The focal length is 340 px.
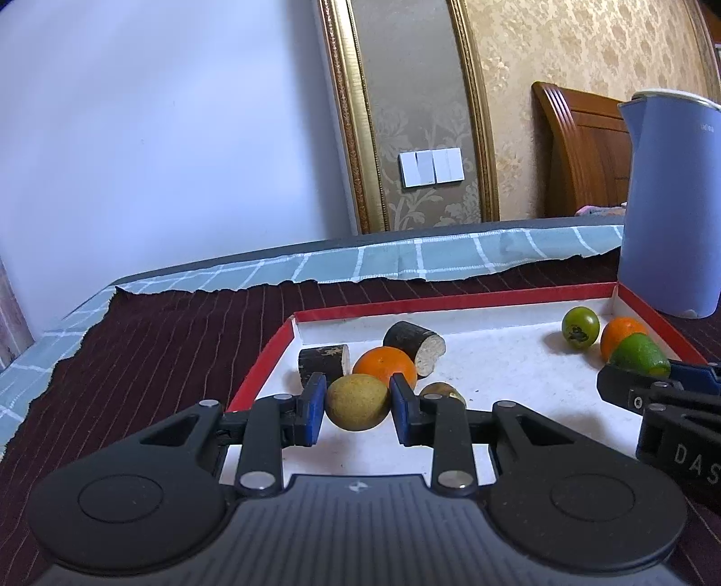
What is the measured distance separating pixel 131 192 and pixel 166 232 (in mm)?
166

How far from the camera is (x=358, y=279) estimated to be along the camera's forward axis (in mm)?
453

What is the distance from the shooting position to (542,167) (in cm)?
92.6

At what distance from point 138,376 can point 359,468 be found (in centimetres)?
26.9

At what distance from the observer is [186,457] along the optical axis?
0.063m

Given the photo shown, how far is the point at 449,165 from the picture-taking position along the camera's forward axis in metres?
0.818

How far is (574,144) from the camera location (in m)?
0.800

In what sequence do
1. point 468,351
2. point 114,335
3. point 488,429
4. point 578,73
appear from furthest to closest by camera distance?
point 578,73, point 114,335, point 468,351, point 488,429

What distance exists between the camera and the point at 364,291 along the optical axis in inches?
15.63

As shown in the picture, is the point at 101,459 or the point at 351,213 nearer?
the point at 101,459

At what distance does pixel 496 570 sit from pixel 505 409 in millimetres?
61

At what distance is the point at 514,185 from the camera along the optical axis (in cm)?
93.4

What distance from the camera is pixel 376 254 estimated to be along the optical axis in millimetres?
515

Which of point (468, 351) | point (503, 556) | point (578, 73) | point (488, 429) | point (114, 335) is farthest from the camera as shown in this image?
point (578, 73)

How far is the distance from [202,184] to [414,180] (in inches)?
22.28

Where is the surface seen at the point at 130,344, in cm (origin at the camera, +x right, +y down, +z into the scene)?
(-29.6, 5.8, 36.8)

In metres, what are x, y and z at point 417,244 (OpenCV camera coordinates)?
(0.094, -0.086, 0.520)

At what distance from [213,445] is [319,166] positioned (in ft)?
2.851

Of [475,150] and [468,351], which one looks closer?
[468,351]

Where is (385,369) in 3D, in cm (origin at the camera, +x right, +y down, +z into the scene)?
(1.8, 4.5, 21.4)

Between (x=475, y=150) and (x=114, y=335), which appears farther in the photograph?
(x=475, y=150)

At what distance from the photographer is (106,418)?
0.242 meters

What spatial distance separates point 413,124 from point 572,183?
0.514 metres
